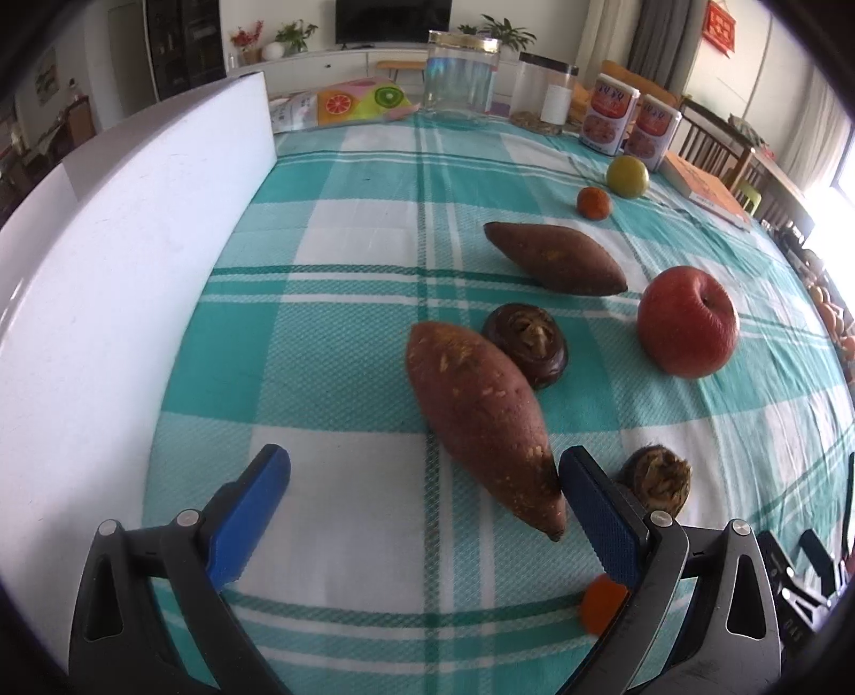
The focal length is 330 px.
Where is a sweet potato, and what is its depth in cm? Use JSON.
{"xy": [479, 404], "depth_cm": 11.0}
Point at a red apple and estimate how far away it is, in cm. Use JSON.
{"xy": [687, 315], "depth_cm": 12.9}
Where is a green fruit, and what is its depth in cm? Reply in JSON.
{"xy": [628, 177], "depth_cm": 26.1}
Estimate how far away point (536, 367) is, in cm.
13.9
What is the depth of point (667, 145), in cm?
32.0
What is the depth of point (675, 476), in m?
0.103
